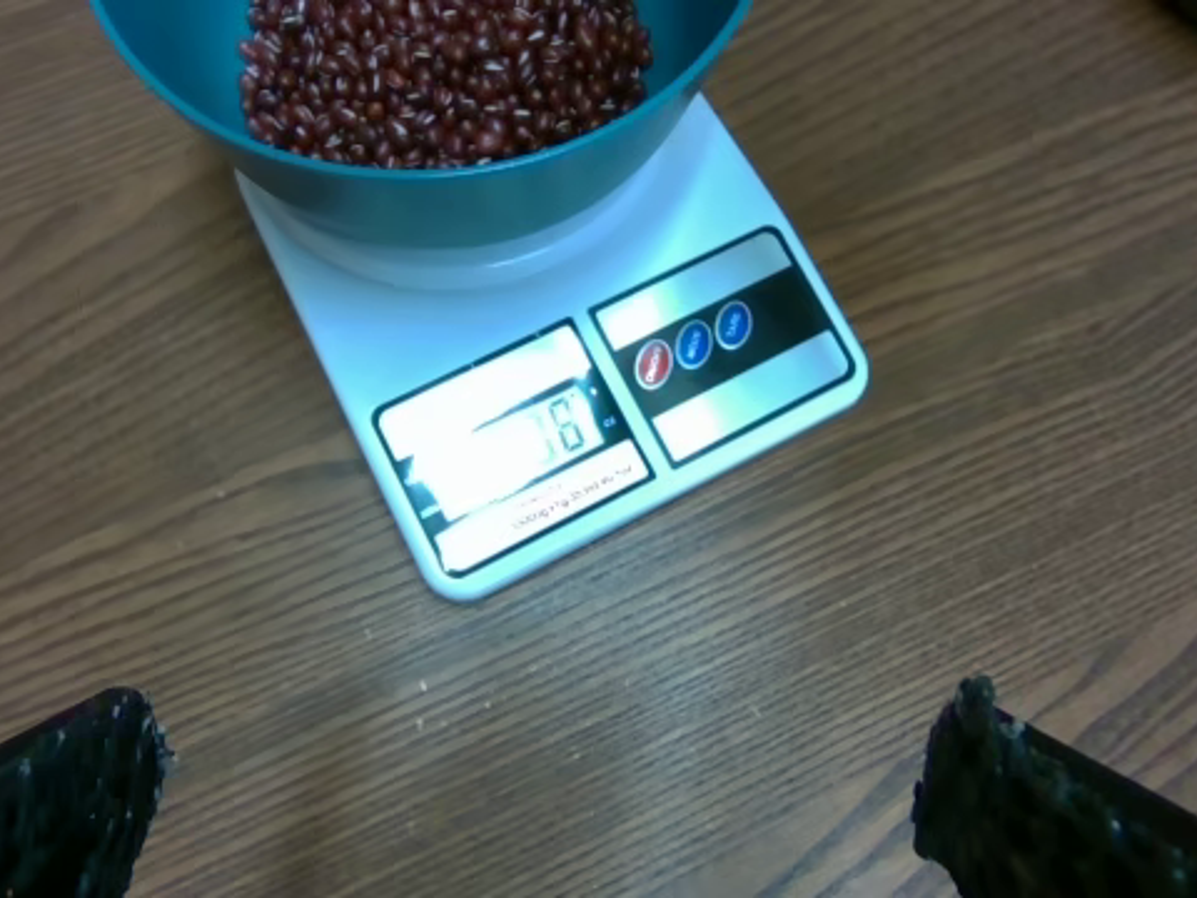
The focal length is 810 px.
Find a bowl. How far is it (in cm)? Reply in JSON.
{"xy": [457, 208], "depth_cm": 18.8}
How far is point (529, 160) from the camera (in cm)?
17.1
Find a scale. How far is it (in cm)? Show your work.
Location: (579, 362)
Edges: (337, 398), (761, 186)
Size in pixels = √((761 - 337)² + (398 - 186)²) = 474 px
Actual size ≈ 15.1 cm
Depth = focal length × actual size / size in pixels = 810 × 15.1 / 474 = 25.8 cm
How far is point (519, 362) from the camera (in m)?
0.246
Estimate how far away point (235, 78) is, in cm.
23.8
